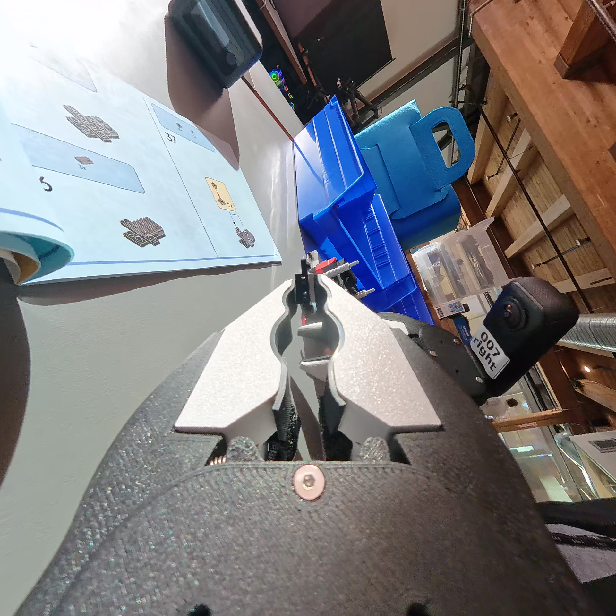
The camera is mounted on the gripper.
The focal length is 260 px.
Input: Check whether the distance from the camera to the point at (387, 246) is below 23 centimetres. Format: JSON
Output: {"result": false}
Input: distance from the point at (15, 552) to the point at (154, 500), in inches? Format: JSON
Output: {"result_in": 2.3}
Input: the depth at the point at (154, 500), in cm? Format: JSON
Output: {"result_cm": 4.8}
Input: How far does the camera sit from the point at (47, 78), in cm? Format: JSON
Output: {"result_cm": 12.0}
